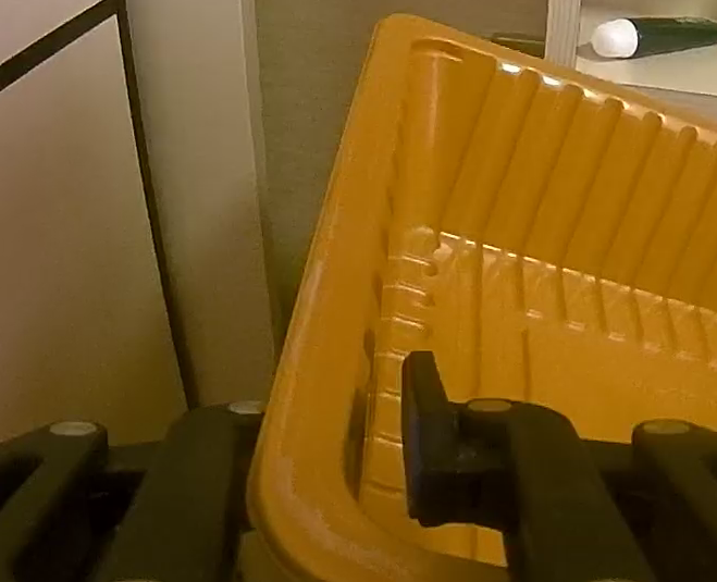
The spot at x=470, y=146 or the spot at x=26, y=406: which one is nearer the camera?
spot at x=470, y=146

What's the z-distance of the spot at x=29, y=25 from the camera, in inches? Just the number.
12.1

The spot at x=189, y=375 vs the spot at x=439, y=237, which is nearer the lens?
spot at x=439, y=237

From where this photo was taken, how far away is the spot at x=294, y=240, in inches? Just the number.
19.4

